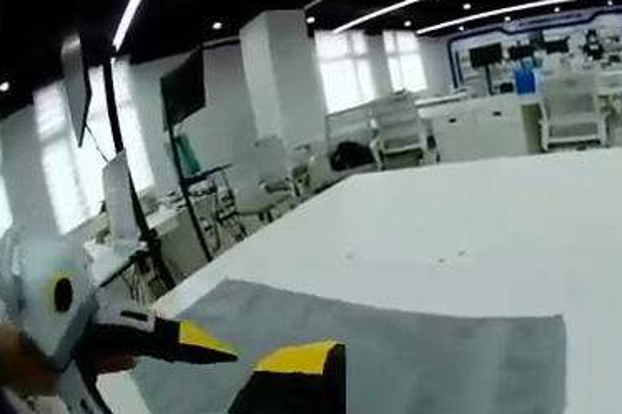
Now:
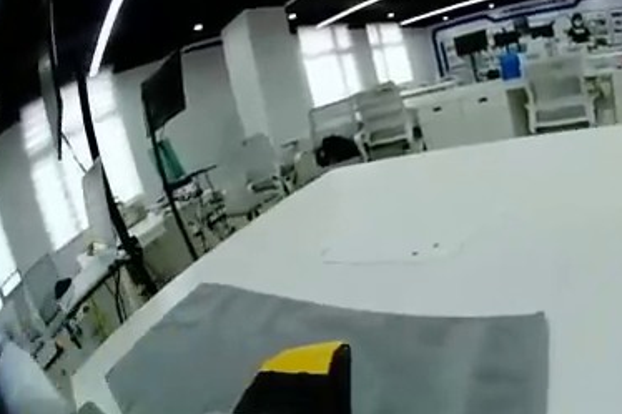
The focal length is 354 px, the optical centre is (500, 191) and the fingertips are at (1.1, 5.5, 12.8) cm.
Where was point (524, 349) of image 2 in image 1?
[544, 345]
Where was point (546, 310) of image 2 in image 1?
[563, 313]
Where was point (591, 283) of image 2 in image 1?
[602, 291]
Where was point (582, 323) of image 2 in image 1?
[594, 325]
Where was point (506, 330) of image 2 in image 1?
[528, 329]
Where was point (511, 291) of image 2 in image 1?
[529, 295]
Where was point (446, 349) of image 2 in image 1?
[475, 344]
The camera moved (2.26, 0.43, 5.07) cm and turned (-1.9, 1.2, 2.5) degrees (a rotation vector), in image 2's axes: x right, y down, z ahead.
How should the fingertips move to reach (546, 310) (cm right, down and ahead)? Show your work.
Same point in image 1: (563, 313)
Lens distortion: too large to triangulate
Depth ~ 33.8 cm
Right of the camera ~ 4.6 cm
Down from the camera ~ 11.8 cm
From the fingertips = (right, down, depth) - fingertips = (4.6, 11.8, 33.8) - (1.1, 5.5, 12.8) = (3.5, 6.3, 21.0) cm
If I closed now, would that point be between the fingertips? no
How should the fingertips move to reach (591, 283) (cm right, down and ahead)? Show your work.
Same point in image 1: (602, 291)
Lens distortion: small
Without the rotation = (602, 291) rotated by (1.9, -1.2, -2.5) degrees = (597, 274)
Parallax in y = 274 - 283 = -9 px, too small to triangulate
Depth ~ 36.2 cm
Right of the camera ~ 9.7 cm
Down from the camera ~ 9.8 cm
From the fingertips = (right, down, depth) - fingertips = (9.7, 9.8, 36.2) - (1.1, 5.5, 12.8) = (8.6, 4.3, 23.4) cm
If I closed now, would that point be between the fingertips? no
